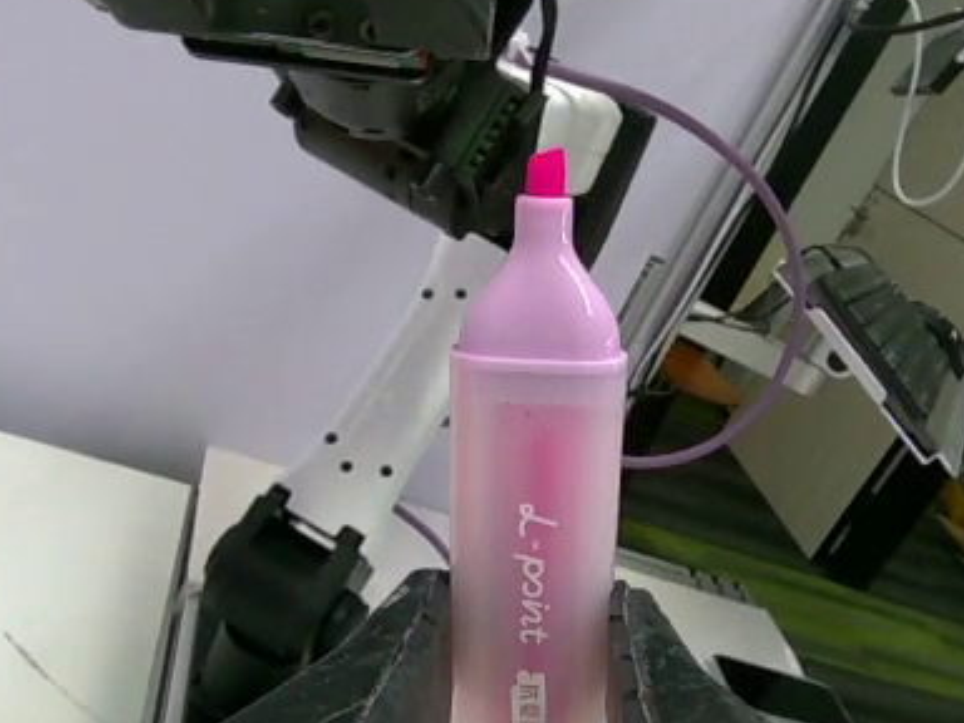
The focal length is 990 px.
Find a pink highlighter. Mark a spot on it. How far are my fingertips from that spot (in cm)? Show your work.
Where the fingertips would meet: at (529, 604), depth ≈ 14.9 cm
Pink highlighter: at (538, 360), depth ≈ 12.8 cm
Ahead = object depth - fingertip depth = 12.8 - 14.9 = -2.1 cm
Right of the fingertips ≈ 0.2 cm
Down from the fingertips ≈ -3.4 cm
Straight-line distance = sqrt(ahead^2 + right^2 + down^2) = sqrt((-2.1)^2 + 0.2^2 + (-3.4)^2) = 4.0 cm
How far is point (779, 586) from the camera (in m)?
3.413
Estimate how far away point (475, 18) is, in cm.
17.5
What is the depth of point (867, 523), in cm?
363.3
